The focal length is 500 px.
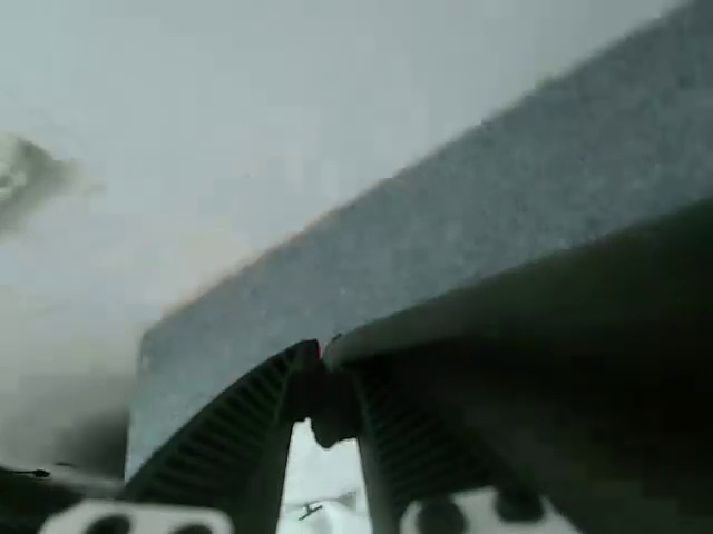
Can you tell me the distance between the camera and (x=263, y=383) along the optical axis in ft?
0.368

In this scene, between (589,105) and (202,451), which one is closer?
(202,451)

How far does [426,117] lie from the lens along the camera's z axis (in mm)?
507

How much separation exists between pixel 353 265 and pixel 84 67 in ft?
0.991

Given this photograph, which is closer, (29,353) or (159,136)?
(159,136)

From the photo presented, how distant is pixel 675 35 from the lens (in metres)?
0.458

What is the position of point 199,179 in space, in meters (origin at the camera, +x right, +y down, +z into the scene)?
(-0.161, -0.092, 0.524)

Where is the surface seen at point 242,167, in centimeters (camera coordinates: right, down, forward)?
(-11.6, -10.4, 52.0)

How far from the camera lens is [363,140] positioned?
51.7cm

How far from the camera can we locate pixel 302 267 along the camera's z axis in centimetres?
57.6

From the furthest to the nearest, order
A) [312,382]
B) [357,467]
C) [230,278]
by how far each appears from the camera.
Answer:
[230,278] > [357,467] > [312,382]

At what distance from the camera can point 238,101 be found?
0.468 metres

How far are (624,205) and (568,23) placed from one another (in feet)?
0.594

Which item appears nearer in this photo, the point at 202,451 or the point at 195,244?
the point at 202,451

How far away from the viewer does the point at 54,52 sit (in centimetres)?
42.0

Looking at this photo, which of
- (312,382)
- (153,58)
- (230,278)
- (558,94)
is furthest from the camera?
(230,278)

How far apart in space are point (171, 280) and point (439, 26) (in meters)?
0.424

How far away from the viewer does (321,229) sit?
59.3 centimetres

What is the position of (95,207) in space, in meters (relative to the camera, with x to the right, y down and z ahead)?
(-0.272, -0.064, 0.530)

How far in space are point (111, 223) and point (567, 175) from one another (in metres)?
0.464

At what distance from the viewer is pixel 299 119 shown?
488 millimetres

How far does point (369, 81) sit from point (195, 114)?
16.5 cm

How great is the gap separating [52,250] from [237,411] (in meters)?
0.562
